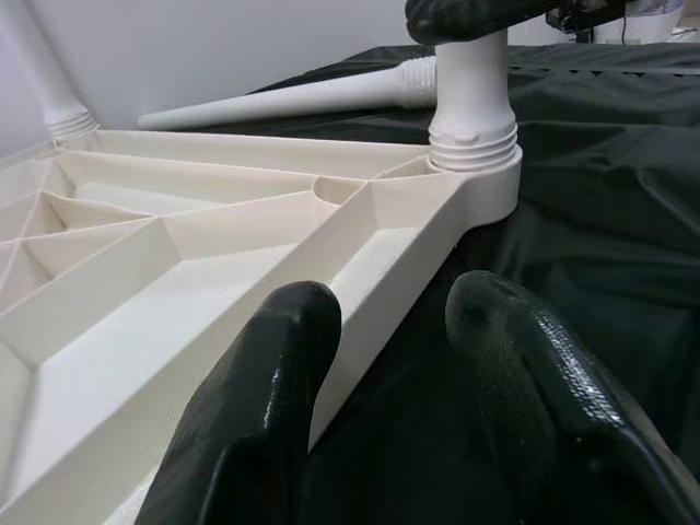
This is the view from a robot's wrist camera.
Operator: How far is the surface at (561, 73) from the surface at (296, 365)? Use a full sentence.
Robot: The segment joining the surface at (561, 73) and the surface at (296, 365) has a length of 568 millimetres.
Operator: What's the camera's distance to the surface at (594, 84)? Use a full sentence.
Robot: The estimated depth of the surface at (594, 84) from the camera is 455 millimetres.
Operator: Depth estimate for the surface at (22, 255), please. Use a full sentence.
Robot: The camera sees the surface at (22, 255) at a depth of 226 millimetres.
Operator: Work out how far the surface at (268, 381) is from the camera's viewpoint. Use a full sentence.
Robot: The depth of the surface at (268, 381) is 62 millimetres.
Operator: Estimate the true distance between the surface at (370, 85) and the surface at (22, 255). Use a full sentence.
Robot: The actual distance between the surface at (370, 85) and the surface at (22, 255) is close to 361 millimetres.
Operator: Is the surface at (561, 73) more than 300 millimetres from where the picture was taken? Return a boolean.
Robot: True
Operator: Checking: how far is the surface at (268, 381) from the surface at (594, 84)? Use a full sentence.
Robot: In the real scene, the surface at (268, 381) and the surface at (594, 84) are separated by 518 millimetres, point to point.
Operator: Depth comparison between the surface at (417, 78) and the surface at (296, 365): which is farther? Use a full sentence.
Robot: Depth comparison of the surface at (417, 78) and the surface at (296, 365): the farther is the surface at (417, 78).
